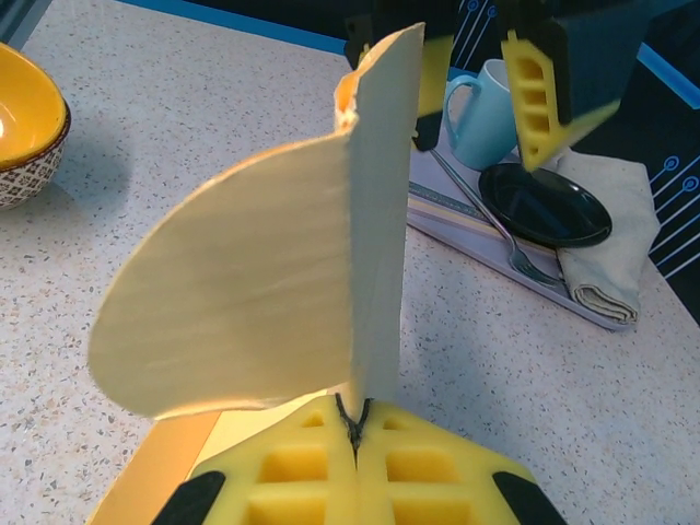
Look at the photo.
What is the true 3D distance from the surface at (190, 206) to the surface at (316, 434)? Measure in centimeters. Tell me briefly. About 4 cm apart.
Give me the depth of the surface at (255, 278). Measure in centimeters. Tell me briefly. Somewhere near 7 cm.
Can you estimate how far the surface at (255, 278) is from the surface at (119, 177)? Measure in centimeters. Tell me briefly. My estimate is 34 cm.
